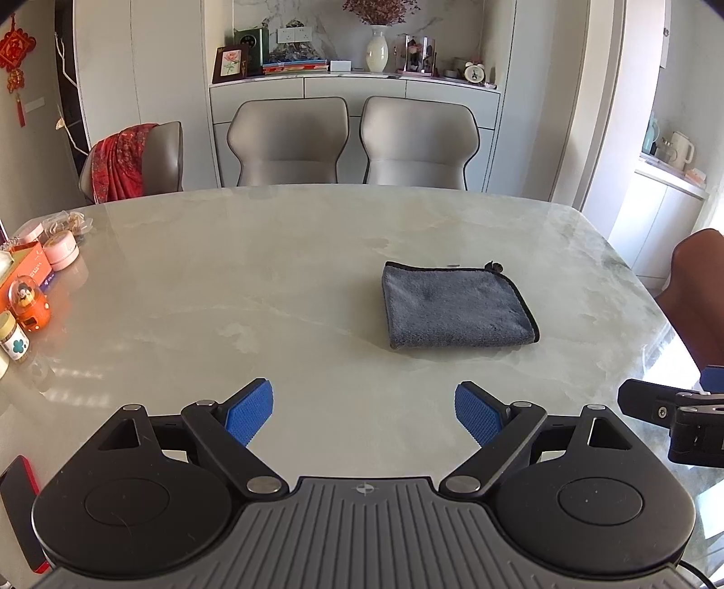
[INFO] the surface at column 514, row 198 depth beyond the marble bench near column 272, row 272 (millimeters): 255
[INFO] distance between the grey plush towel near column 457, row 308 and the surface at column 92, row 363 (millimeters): 508
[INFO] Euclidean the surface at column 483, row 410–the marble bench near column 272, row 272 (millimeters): 442
